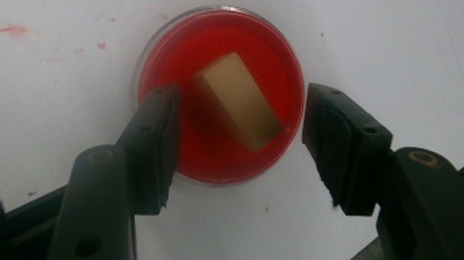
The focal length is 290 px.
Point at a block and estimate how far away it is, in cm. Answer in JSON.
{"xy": [224, 81], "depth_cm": 10.6}
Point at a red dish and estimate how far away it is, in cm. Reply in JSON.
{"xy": [212, 31], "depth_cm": 12.9}
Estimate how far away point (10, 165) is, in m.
0.119
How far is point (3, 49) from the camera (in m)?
0.116
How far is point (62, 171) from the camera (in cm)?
12.5
